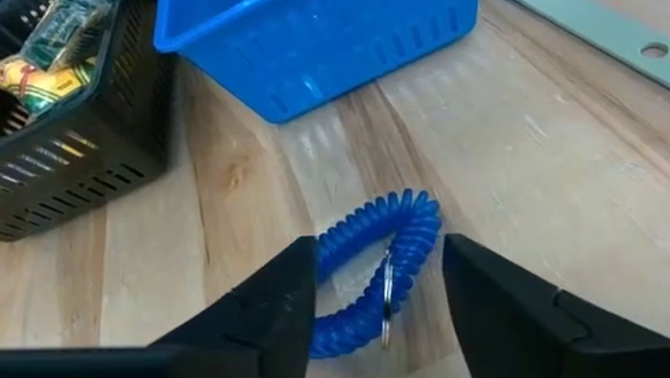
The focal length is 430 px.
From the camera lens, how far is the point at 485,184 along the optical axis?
128 mm

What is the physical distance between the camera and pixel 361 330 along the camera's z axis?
0.357 feet

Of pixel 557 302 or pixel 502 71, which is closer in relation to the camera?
pixel 557 302

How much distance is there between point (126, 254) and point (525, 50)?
6.65 inches

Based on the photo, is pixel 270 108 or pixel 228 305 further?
pixel 270 108

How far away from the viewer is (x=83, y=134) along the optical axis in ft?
0.511

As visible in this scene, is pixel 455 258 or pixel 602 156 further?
pixel 602 156

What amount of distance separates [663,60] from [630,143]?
0.031 m

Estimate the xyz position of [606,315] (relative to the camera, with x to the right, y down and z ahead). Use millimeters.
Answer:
(42, 20, 66)

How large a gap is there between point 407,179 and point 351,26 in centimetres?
5.4

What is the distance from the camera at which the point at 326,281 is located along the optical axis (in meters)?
0.132

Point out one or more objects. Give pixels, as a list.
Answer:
- blue coil ring (382, 258)

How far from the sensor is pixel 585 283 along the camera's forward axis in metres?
0.103

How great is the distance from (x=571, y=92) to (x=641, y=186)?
38mm

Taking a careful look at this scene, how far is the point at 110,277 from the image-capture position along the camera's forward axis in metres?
0.170

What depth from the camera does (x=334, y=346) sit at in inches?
4.35

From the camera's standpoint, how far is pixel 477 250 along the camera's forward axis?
0.096 m

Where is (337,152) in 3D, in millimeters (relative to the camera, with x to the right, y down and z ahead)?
(1, -13, 159)
